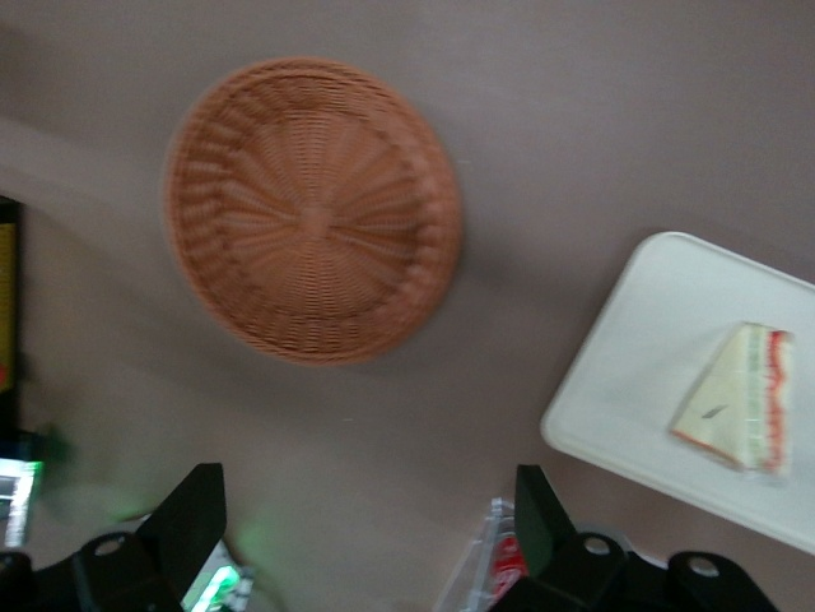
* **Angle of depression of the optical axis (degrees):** 70 deg
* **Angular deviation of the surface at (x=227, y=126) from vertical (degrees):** 38 deg
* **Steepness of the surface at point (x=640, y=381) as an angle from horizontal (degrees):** 1 deg
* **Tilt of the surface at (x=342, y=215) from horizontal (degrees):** 2 deg
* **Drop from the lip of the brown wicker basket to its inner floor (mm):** 43 mm
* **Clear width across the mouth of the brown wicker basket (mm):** 275 mm
